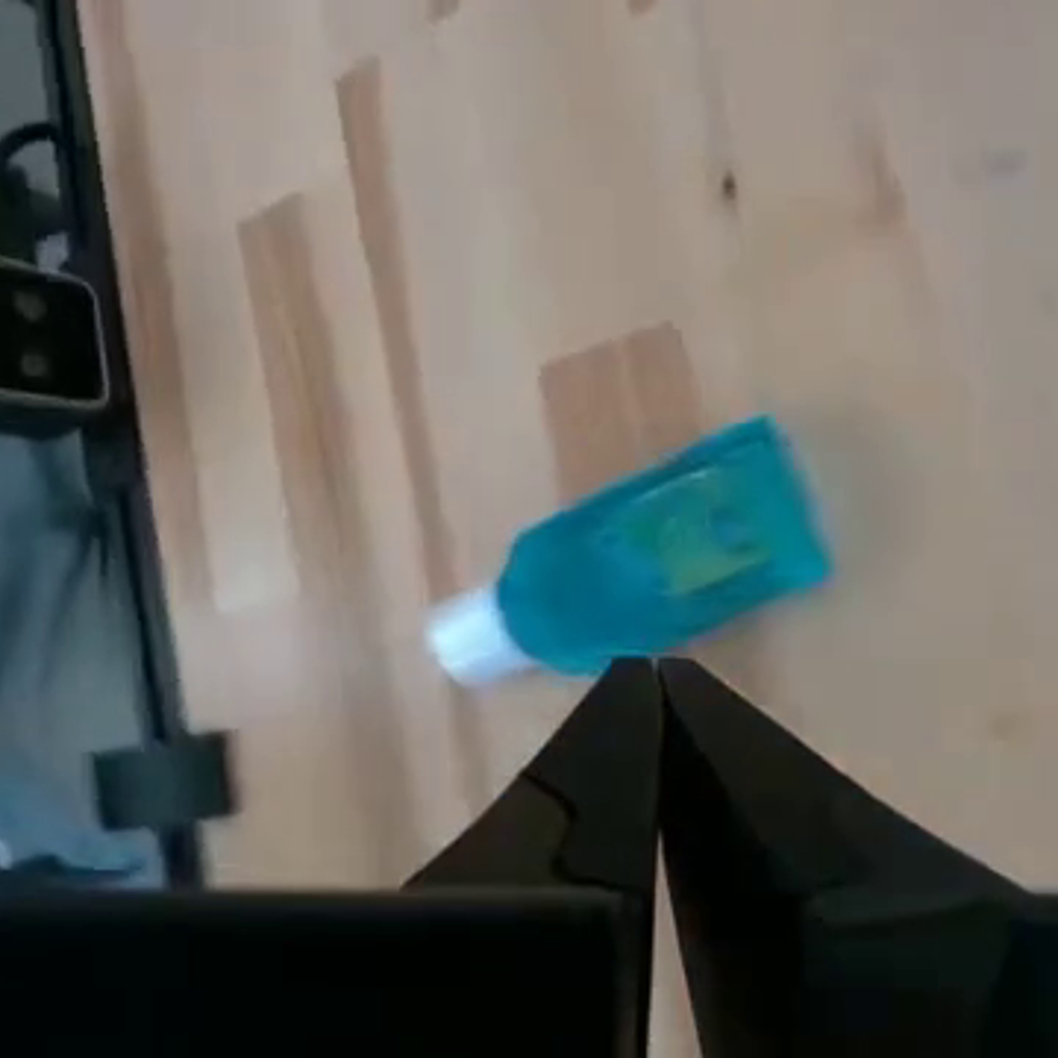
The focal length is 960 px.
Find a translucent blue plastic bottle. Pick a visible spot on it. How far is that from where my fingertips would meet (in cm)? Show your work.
Where the fingertips would meet: pixel (659, 694), depth ≈ 10.9 cm
Translucent blue plastic bottle: pixel (692, 542), depth ≈ 19.3 cm
Ahead = object depth - fingertip depth = 19.3 - 10.9 = 8.4 cm
Right of the fingertips ≈ 1.5 cm
Down from the fingertips ≈ -1.6 cm
Straight-line distance = √(ahead² + right² + down²) = √(8.4² + 1.5² + (-1.6)²) = 8.7 cm
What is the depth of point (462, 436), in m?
0.24
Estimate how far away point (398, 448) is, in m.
0.25
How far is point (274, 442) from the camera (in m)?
0.27
